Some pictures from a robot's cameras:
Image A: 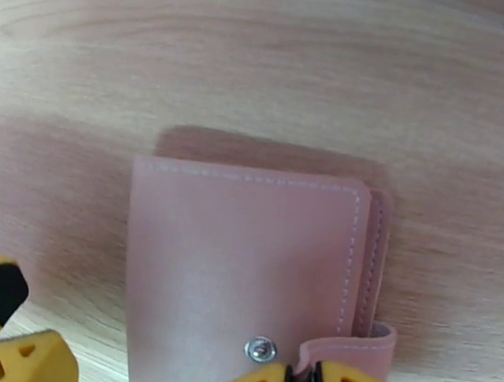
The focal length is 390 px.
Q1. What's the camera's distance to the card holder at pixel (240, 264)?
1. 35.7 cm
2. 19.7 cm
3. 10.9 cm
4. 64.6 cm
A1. 3

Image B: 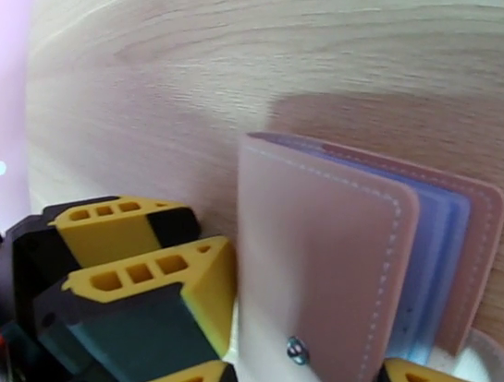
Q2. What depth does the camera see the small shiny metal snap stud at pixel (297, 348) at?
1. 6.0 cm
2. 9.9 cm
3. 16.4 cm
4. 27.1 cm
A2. 2

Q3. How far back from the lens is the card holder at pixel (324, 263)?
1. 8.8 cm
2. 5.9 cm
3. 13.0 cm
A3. 1

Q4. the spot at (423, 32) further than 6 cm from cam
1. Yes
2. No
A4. 1

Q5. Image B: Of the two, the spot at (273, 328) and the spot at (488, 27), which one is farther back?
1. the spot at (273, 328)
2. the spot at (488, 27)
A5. 1

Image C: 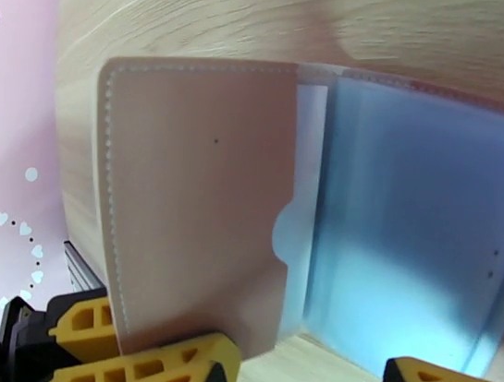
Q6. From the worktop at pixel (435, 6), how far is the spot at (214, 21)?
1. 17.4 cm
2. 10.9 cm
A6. 2

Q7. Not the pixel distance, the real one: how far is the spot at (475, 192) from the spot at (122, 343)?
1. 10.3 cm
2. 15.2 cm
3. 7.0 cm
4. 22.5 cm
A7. 1

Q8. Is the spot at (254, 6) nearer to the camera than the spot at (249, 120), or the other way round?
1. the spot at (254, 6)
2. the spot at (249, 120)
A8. 2

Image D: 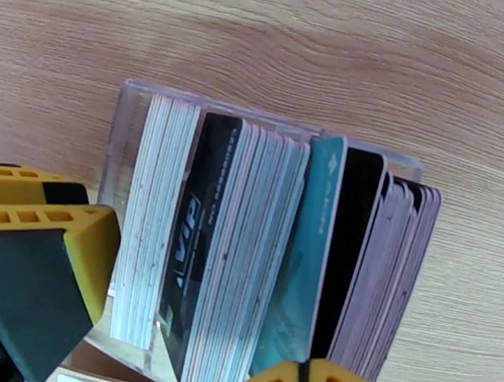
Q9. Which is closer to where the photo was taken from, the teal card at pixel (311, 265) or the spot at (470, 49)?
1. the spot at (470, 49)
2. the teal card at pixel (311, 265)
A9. 2

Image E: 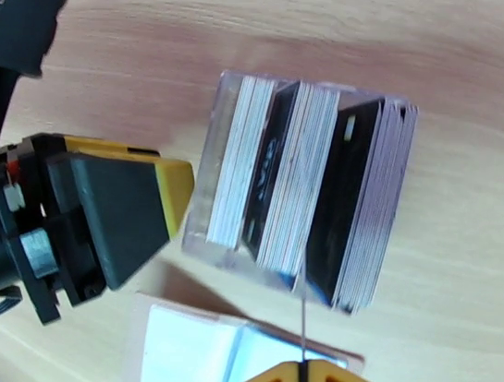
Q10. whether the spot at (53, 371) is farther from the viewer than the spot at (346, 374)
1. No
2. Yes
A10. 2

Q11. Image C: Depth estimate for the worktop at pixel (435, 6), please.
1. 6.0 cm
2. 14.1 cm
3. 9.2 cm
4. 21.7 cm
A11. 3

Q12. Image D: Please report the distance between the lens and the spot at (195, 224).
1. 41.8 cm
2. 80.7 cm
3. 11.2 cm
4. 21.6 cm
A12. 3

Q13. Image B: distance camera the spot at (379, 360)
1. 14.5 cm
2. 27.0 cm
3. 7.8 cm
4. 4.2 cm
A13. 3

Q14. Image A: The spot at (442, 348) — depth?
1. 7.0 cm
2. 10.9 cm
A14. 2

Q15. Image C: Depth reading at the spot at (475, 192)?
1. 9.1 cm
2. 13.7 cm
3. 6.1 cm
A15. 1

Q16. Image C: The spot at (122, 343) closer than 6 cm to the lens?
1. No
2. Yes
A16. 1

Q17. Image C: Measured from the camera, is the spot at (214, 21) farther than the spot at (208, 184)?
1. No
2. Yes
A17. 2

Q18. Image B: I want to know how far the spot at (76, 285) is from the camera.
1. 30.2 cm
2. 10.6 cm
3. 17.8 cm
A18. 2

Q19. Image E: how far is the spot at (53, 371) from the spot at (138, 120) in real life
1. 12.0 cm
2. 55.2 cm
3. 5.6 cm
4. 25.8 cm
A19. 4

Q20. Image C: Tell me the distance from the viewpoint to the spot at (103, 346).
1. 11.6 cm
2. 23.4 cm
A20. 1

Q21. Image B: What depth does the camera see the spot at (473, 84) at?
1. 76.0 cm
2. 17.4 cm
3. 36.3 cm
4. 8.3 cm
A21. 4

